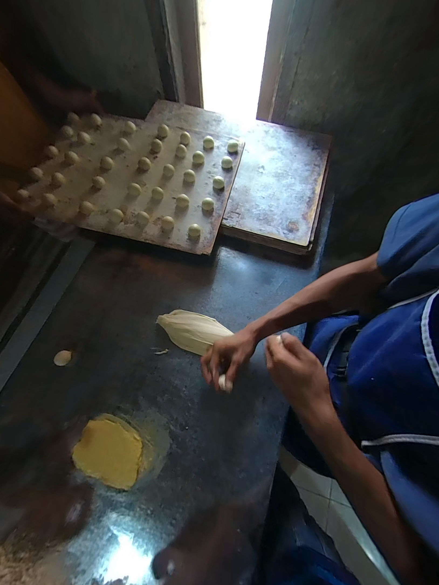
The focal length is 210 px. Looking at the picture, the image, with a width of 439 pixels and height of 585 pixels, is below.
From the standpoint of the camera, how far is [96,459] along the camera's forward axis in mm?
431

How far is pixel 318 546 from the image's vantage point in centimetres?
44.5

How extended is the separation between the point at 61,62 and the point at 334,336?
4.295ft

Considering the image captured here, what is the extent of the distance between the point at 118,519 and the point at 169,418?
0.19 metres

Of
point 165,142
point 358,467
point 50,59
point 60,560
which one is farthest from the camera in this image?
point 50,59

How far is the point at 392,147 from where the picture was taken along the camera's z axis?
688 millimetres

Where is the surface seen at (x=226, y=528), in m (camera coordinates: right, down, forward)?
(0.014, 0.456, 0.405)

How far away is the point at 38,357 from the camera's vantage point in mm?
485

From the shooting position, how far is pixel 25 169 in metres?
0.78

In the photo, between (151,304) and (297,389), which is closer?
(297,389)

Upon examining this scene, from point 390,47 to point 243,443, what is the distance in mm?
1045

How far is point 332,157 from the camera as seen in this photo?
2.390 feet

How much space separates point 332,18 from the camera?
505mm

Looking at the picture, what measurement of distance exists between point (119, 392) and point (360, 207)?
1.16 metres

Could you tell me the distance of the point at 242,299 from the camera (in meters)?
0.55

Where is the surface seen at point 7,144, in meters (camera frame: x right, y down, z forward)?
(-0.726, -0.507, 0.716)

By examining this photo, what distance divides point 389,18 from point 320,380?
0.78 metres

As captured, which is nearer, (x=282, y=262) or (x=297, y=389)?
(x=297, y=389)

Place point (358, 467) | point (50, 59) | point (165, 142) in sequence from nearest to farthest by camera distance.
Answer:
point (358, 467)
point (165, 142)
point (50, 59)

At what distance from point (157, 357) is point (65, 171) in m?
0.62

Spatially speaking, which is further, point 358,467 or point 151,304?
point 151,304

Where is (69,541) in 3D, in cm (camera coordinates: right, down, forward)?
(-28.8, 47.8, 40.2)

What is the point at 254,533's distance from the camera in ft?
1.31
